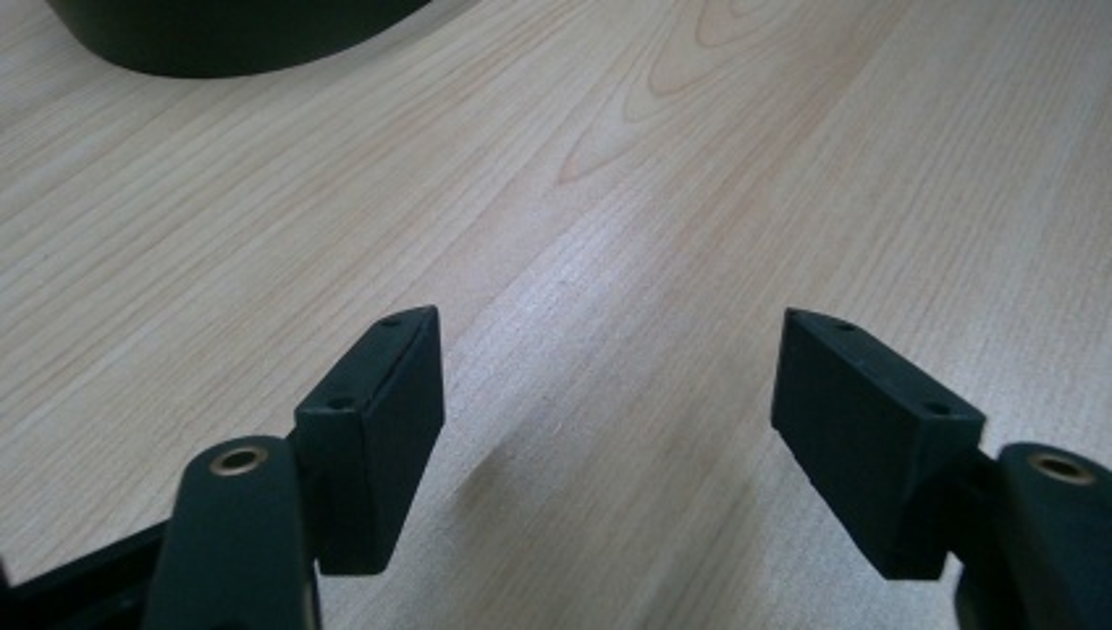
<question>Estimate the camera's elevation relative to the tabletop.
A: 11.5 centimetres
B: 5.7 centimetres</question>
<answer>A</answer>
